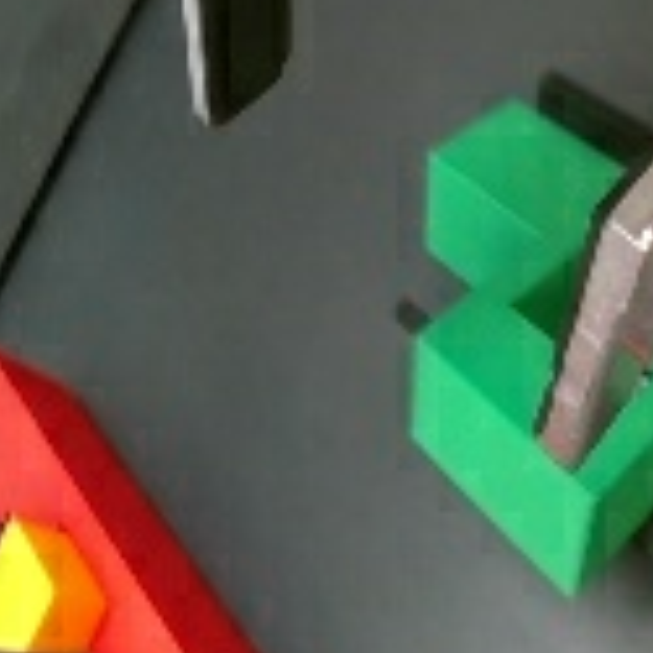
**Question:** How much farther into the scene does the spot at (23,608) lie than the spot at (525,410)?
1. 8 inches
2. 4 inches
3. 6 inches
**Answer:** 2.

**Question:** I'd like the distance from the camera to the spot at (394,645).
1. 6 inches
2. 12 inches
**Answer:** 2.

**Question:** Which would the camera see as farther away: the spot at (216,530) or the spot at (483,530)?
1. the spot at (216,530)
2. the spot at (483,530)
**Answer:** 1.

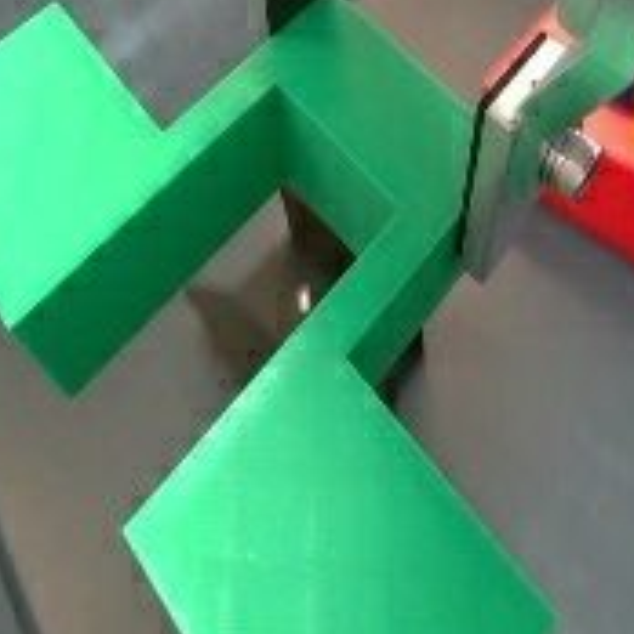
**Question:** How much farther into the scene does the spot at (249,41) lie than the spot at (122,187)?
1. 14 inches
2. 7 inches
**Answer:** 1.

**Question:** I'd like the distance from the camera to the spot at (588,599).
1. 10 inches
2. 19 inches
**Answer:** 1.

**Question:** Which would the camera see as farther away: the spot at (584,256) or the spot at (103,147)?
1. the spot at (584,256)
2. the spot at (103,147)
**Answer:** 1.

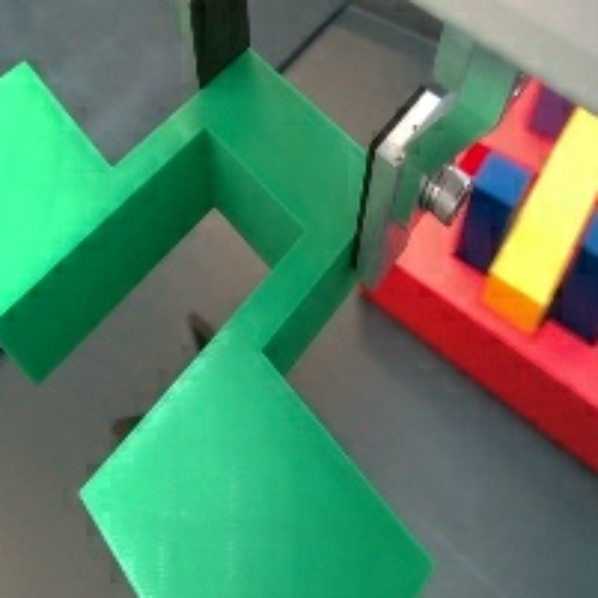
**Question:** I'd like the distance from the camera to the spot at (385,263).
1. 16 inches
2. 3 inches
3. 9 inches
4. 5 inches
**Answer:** 4.

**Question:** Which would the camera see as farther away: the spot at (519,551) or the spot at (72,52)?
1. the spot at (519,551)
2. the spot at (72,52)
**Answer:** 2.

